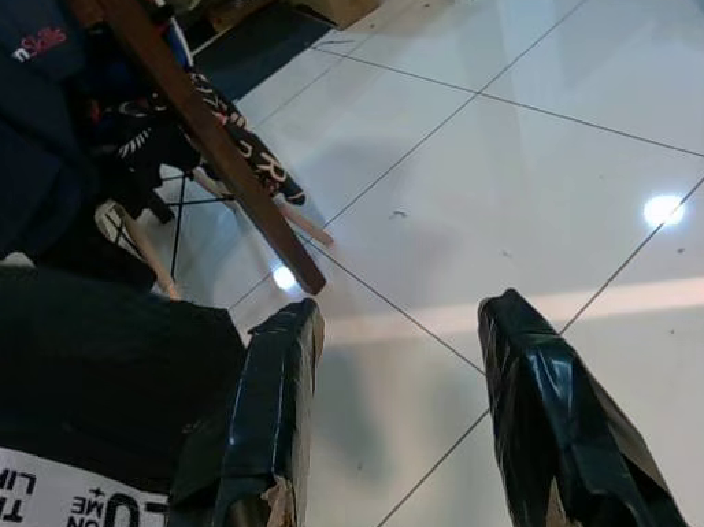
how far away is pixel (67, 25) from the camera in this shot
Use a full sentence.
In camera coordinates, pixel (67, 25) has a depth of 24.1 in.
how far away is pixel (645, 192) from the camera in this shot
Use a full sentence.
In camera coordinates, pixel (645, 192) has a depth of 38.2 in.
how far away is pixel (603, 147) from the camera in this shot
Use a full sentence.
In camera coordinates, pixel (603, 147) has a depth of 42.2 in.
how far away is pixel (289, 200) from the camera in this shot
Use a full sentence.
In camera coordinates, pixel (289, 200) has a depth of 39.3 in.
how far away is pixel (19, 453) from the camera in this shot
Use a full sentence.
In camera coordinates, pixel (19, 453) has a depth of 10.5 in.
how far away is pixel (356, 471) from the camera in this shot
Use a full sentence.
In camera coordinates, pixel (356, 471) has a depth of 33.9 in.
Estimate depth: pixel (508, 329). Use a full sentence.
Pixel (508, 329) appears at a camera distance of 3.5 in.
